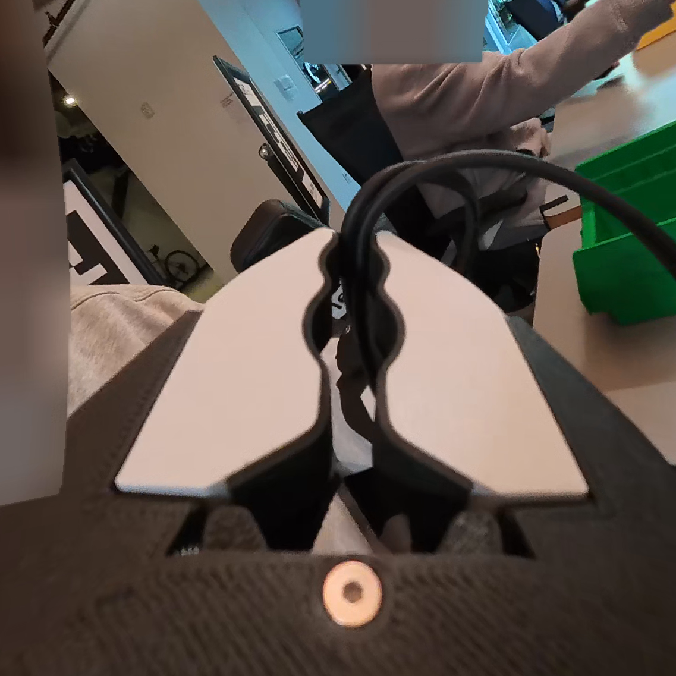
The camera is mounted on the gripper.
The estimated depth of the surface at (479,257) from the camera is 44.0 inches.
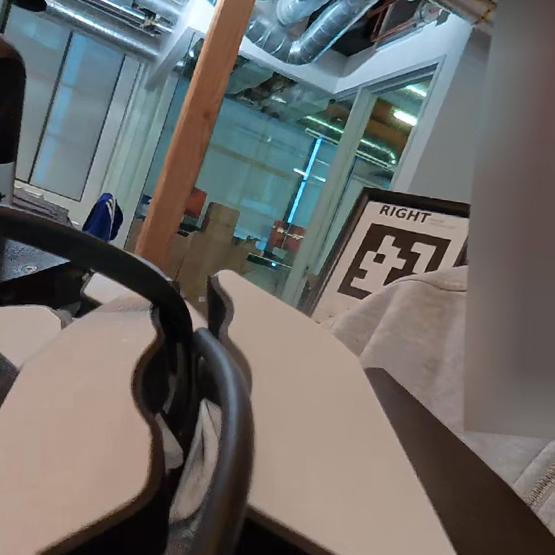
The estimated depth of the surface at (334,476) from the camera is 2.9 inches.
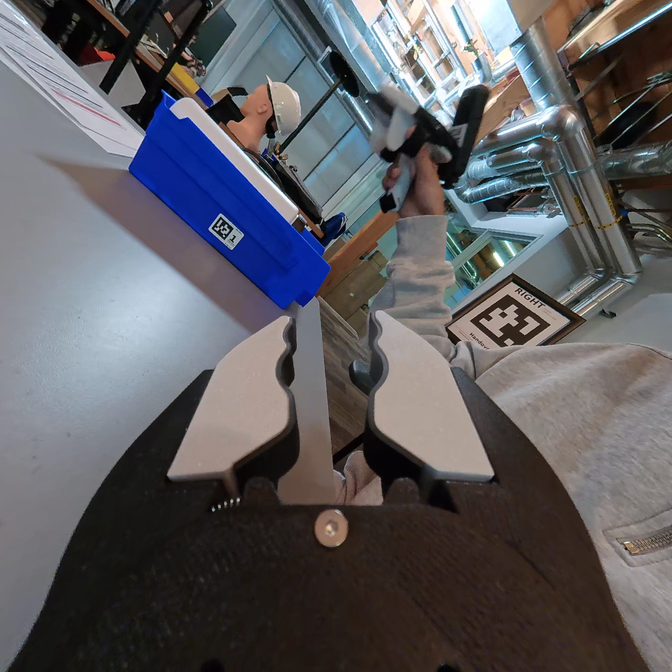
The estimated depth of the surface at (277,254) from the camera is 16.0 inches.
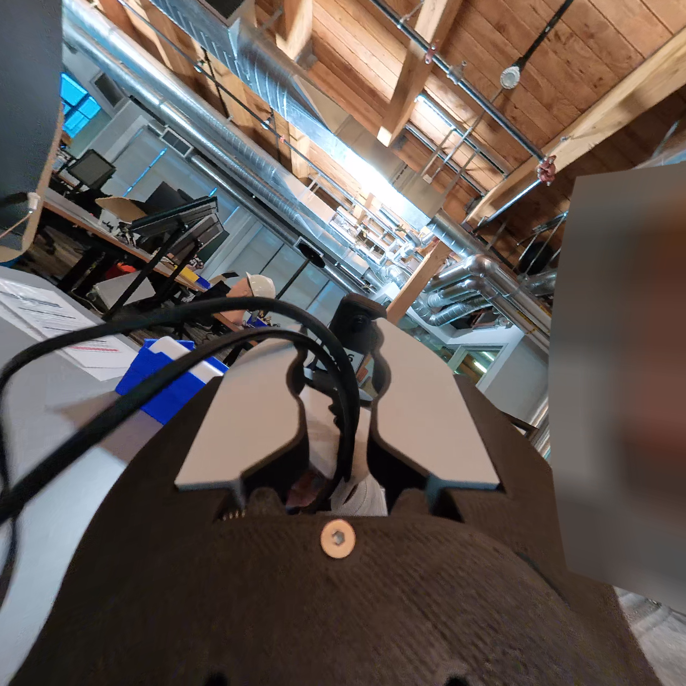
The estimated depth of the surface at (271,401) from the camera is 3.3 inches.
